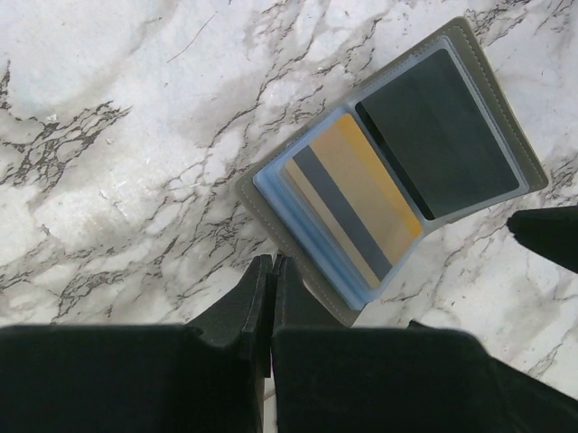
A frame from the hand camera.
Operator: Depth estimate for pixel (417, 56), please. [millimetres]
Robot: 166
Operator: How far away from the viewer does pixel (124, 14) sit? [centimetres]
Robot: 18.0
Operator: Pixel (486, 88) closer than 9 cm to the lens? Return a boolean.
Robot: false
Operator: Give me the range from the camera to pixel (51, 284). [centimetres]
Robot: 19.5
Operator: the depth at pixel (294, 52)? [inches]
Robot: 7.8
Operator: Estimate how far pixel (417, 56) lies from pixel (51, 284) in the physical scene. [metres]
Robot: 0.226
